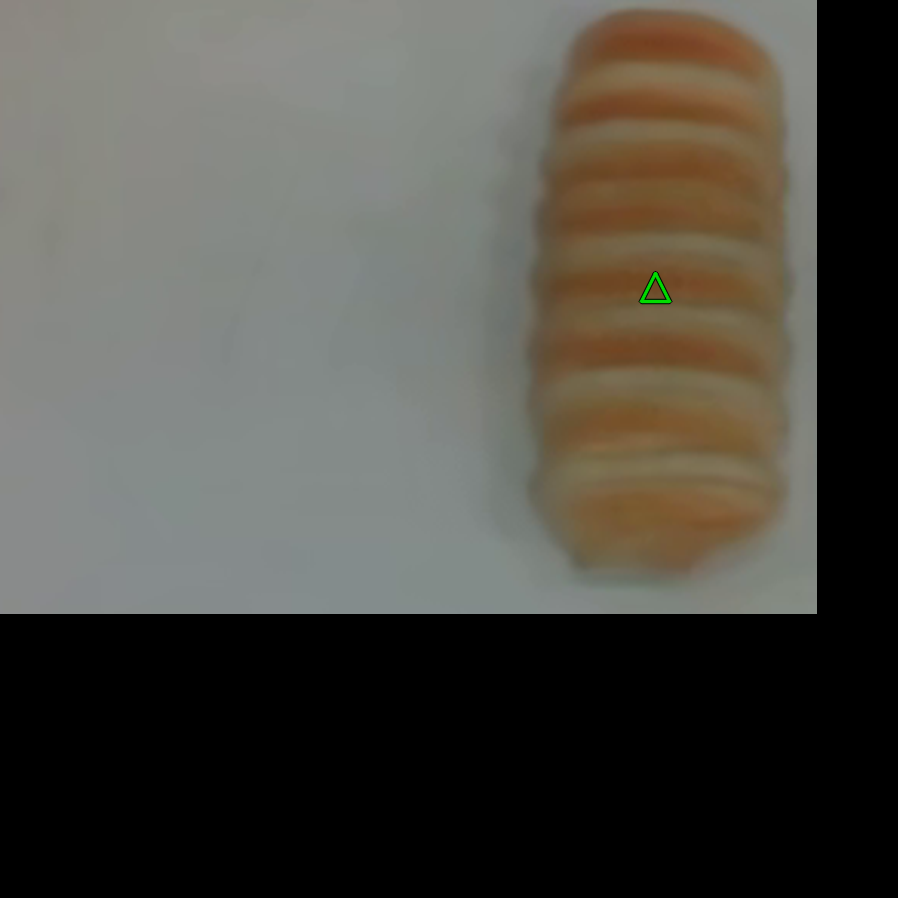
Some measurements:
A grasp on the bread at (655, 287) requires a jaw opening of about 61 millimetres.
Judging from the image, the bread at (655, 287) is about 141 millimetres long.
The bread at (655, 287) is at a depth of 439 millimetres.
